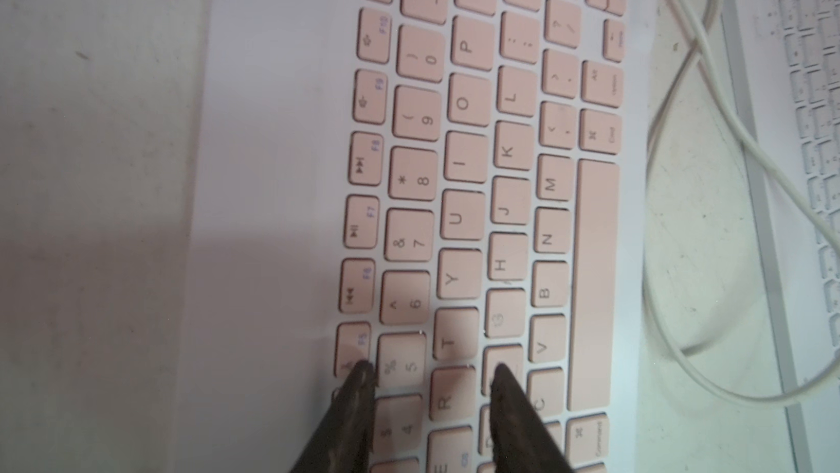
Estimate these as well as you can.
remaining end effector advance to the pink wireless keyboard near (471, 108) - 3.9 centimetres
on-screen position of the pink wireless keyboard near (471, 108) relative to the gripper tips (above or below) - Above
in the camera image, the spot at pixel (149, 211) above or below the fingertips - Above
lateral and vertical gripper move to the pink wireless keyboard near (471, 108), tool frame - Right: 1.3 centimetres; up: 6.1 centimetres
